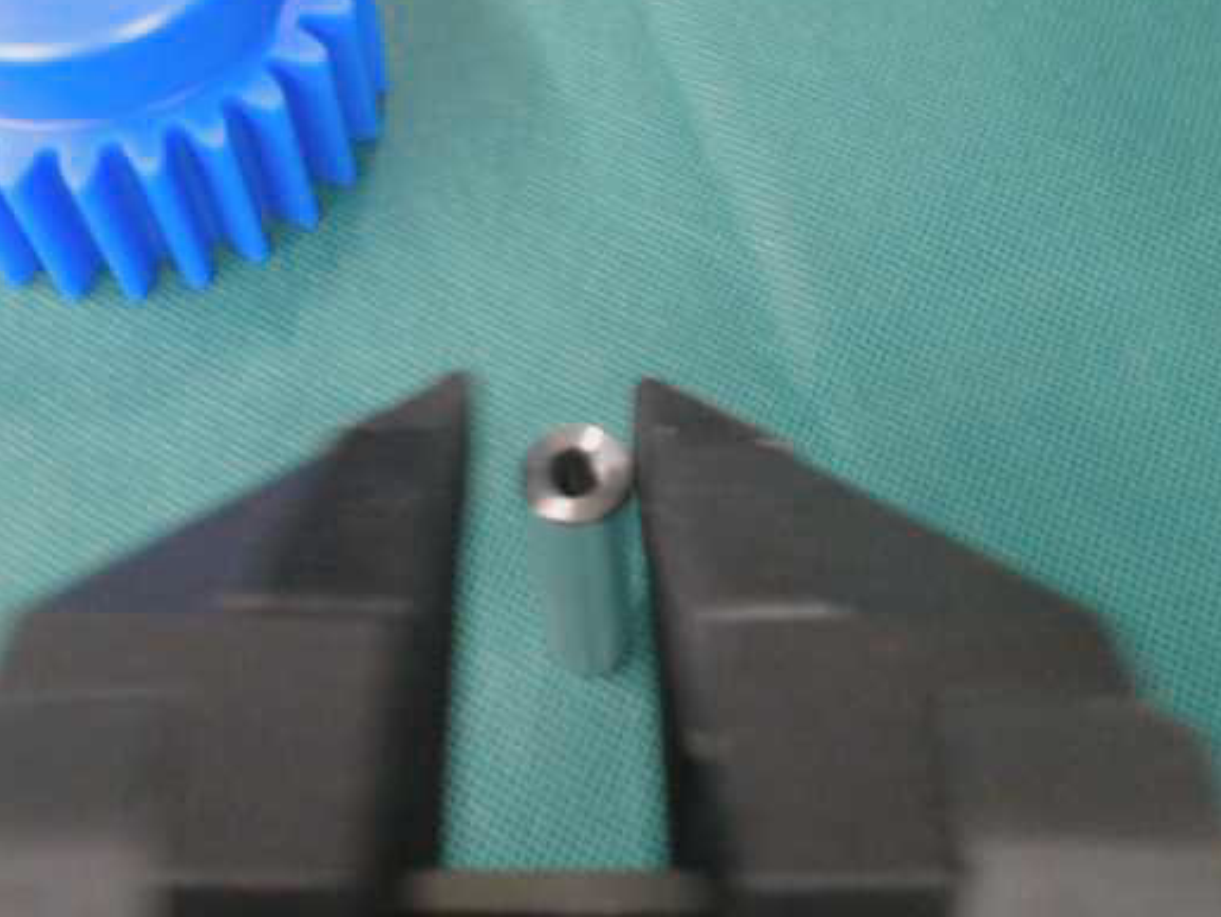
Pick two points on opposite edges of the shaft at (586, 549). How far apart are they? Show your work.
Physical span ≈ 1.0 cm
Edge pixels: (528, 549), (621, 549)
Span in pixels = 621 − 528 = 93 px
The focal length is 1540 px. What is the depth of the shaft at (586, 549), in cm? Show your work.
Depth = focal length × physical span ÷ span in pixels = 1540 × 1.0 ÷ 93 = 16.6 cm
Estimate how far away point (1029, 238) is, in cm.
23.0
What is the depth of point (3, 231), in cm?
21.9
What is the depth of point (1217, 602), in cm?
19.9
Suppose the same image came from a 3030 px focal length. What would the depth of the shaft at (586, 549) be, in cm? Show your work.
Depth = focal length × physical span ÷ span in pixels = 3030 × 1.0 ÷ 93 = 32.6 cm
